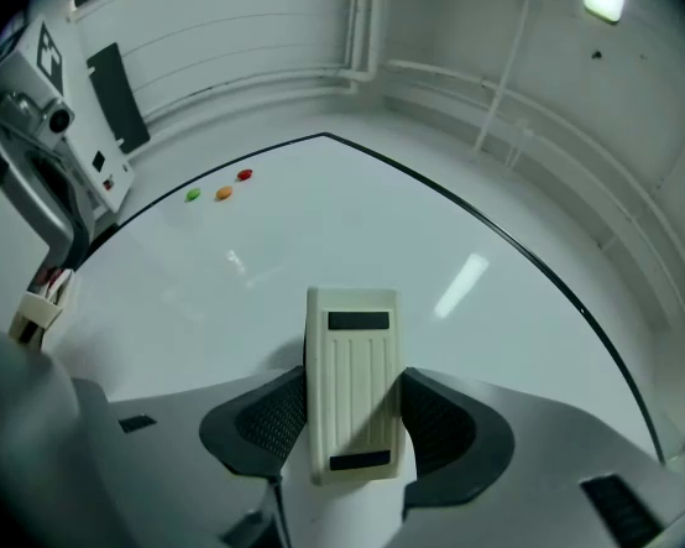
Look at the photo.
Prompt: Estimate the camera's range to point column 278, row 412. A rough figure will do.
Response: Estimated at 3in.

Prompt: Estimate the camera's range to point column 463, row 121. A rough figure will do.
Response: Estimated at 49in.

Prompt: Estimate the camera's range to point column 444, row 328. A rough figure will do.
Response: Estimated at 5in.

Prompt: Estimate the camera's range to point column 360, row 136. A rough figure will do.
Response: Estimated at 46in.

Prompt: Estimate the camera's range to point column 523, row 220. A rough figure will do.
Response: Estimated at 31in.

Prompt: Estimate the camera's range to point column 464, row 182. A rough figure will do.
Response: Estimated at 36in.

